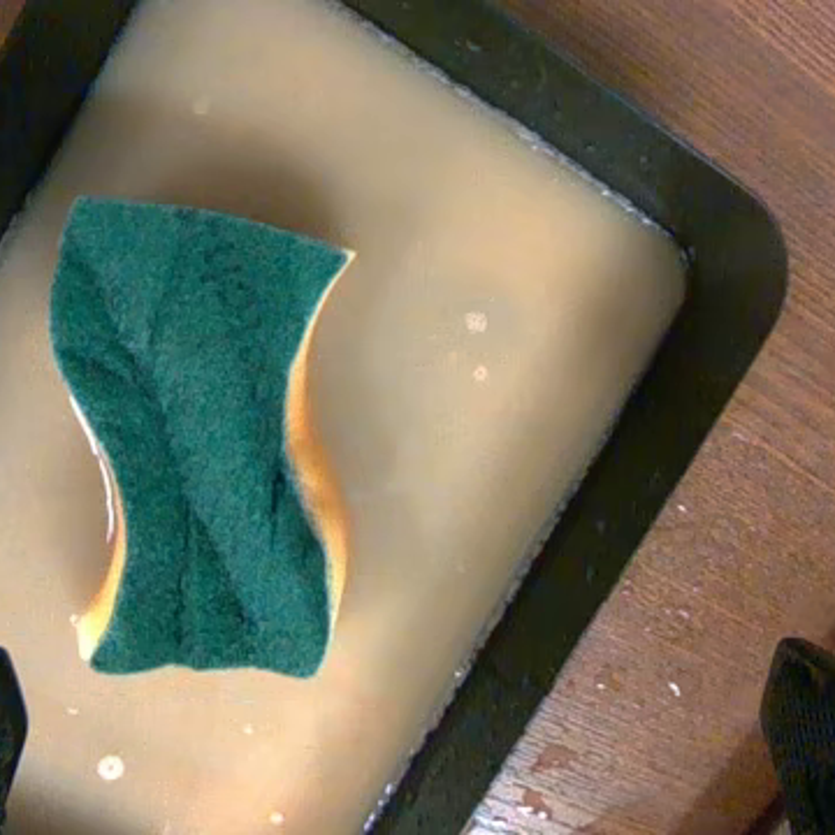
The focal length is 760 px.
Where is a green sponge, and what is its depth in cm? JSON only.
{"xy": [200, 441], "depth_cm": 18.5}
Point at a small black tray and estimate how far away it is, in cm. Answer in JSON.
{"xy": [678, 397], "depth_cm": 21.2}
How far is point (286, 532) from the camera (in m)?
0.192
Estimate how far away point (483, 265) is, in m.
0.218
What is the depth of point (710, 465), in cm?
24.3
